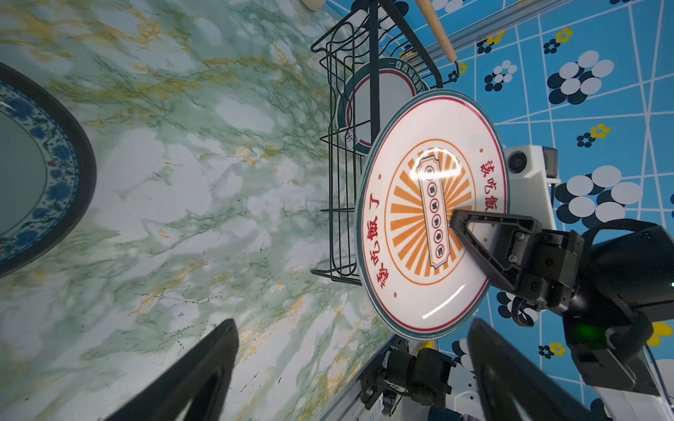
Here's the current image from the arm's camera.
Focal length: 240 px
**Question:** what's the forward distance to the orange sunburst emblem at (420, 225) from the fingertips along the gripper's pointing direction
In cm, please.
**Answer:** 9.3 cm

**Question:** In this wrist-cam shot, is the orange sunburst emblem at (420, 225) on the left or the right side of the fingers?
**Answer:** right

